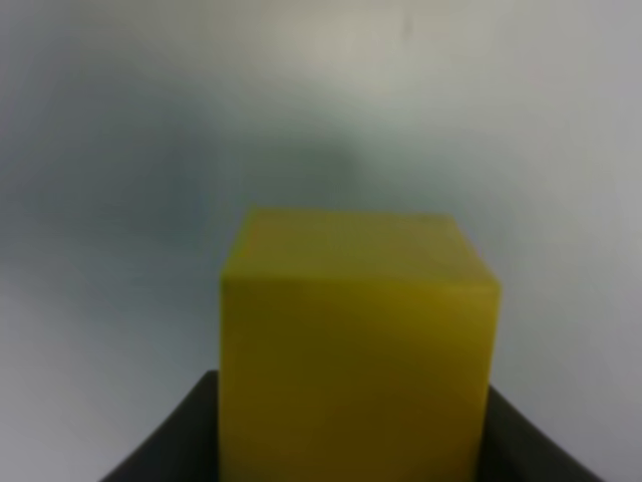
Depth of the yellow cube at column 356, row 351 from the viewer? approx. 8.9 cm
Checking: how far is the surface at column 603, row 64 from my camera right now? approx. 17.7 cm
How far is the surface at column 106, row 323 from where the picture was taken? approx. 19.2 cm
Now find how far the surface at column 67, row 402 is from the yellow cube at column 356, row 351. approx. 14.7 cm
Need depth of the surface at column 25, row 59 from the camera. approx. 16.1 cm
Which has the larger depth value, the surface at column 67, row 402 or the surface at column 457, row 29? the surface at column 67, row 402
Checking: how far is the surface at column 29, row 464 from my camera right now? approx. 20.9 cm
